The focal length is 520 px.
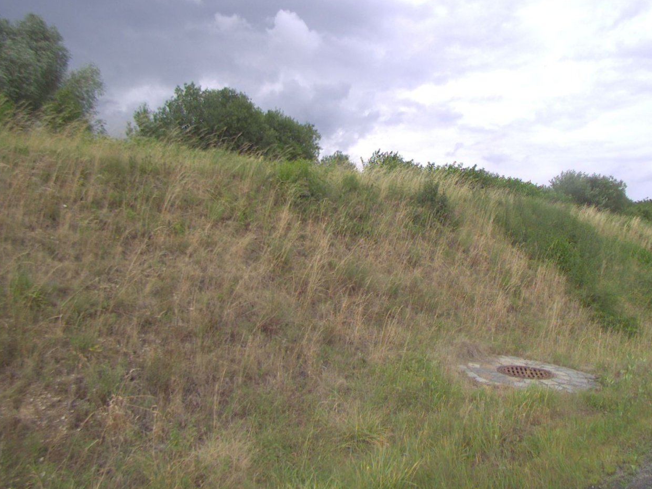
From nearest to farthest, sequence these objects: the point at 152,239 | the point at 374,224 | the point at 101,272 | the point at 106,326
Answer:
1. the point at 106,326
2. the point at 101,272
3. the point at 152,239
4. the point at 374,224

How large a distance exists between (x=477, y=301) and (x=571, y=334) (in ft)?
8.42

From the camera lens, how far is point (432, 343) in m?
7.54

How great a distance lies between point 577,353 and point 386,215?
16.0 feet

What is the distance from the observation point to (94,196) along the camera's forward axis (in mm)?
7876

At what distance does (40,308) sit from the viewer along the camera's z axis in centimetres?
581

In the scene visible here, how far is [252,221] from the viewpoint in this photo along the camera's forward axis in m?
9.11

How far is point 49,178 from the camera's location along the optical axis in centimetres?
787

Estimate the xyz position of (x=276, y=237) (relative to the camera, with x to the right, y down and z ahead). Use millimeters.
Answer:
(-828, -99, 8846)

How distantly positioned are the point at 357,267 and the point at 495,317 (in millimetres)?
3105

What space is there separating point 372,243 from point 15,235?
5.98 m

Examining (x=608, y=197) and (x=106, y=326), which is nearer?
(x=106, y=326)

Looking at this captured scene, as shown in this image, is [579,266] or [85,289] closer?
[85,289]

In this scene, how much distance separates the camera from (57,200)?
24.5 ft

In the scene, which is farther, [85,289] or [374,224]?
[374,224]

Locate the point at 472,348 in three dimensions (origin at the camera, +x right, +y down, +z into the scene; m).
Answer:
(2.20, 1.50, 7.61)

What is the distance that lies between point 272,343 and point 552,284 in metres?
9.28

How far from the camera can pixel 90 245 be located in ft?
22.5

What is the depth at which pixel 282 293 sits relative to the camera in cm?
775

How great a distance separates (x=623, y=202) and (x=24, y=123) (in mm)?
58689

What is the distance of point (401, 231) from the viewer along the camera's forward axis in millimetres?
11436

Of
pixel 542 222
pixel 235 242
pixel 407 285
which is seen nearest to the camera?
pixel 235 242

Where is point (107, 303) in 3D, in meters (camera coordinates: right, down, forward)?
(-2.50, 0.67, 6.16)
